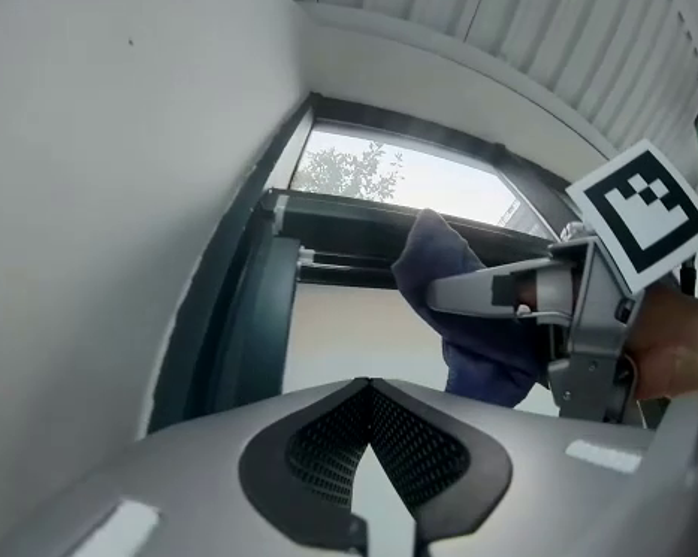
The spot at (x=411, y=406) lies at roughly 3.1 inches from the camera.
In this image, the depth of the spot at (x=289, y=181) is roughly 18.7 inches.
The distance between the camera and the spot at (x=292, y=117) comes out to 20.3 inches.
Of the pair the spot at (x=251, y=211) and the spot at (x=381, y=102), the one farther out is the spot at (x=381, y=102).
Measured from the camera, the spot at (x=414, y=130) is 34.0 inches away.
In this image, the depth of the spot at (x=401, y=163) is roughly 33.5 inches.
